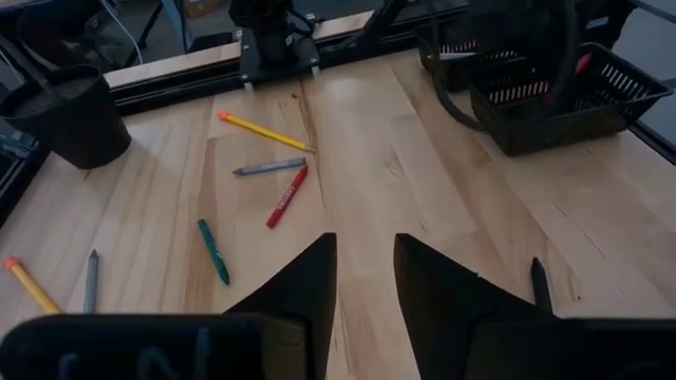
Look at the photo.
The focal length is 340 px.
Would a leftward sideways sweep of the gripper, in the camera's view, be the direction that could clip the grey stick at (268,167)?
yes
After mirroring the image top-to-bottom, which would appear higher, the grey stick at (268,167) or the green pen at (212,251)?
the green pen
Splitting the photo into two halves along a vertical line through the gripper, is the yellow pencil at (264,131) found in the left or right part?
left
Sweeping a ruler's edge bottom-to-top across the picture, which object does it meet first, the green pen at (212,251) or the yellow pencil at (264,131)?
the green pen
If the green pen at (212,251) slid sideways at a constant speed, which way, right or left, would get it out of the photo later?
right
